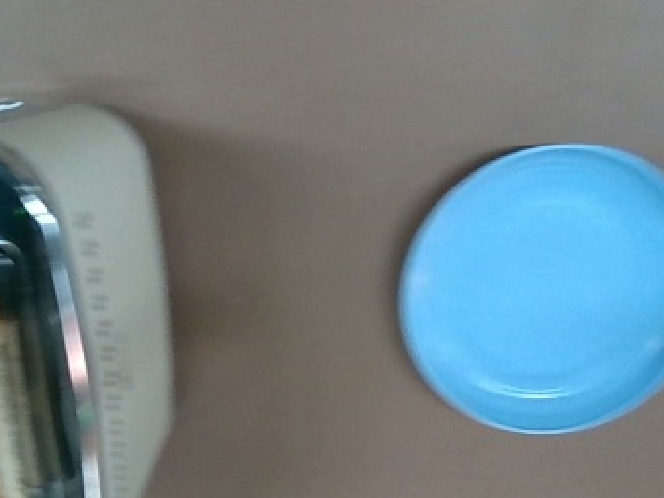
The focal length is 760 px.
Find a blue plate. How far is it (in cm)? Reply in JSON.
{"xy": [557, 288], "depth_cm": 50.7}
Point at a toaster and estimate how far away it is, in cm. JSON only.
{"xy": [24, 200], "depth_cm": 30.9}
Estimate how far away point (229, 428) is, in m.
0.545
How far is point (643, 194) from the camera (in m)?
0.482
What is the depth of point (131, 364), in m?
0.408
